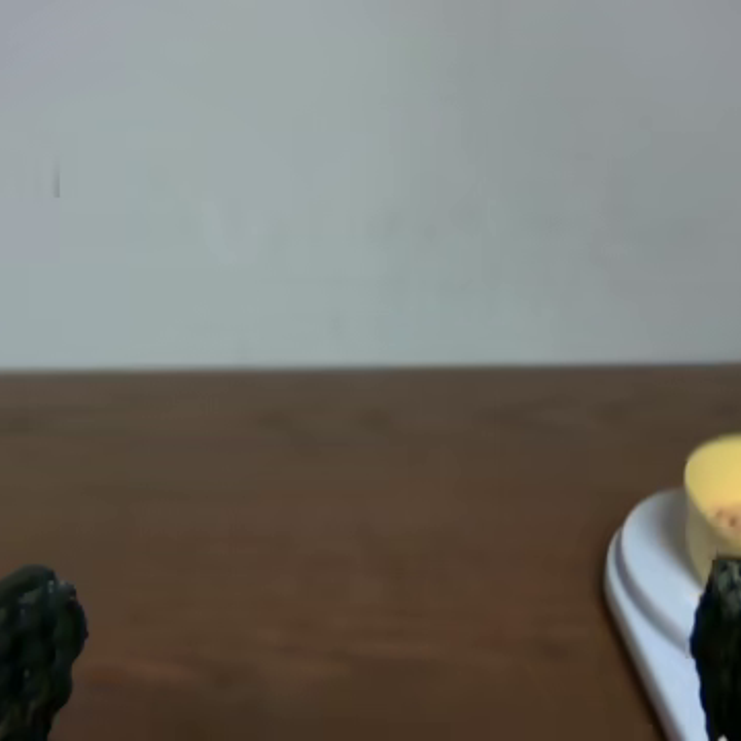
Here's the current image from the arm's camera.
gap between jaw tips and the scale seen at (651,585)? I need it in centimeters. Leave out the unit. 27
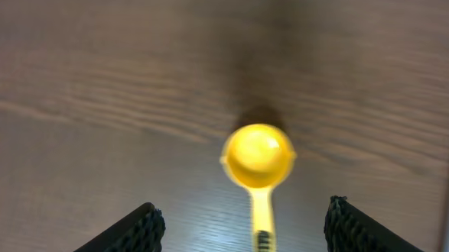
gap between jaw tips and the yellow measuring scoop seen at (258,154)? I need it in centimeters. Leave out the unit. 17
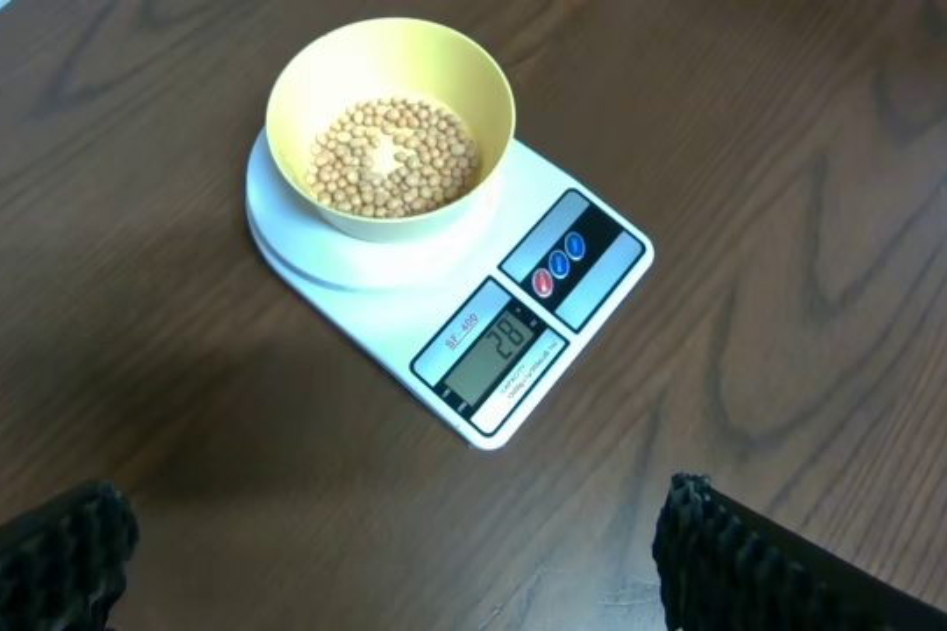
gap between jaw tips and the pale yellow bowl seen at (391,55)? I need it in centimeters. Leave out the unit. 27
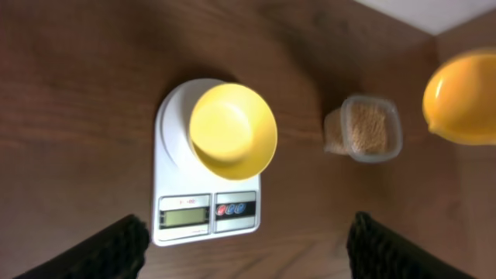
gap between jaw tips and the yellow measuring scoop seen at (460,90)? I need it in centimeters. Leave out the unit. 21
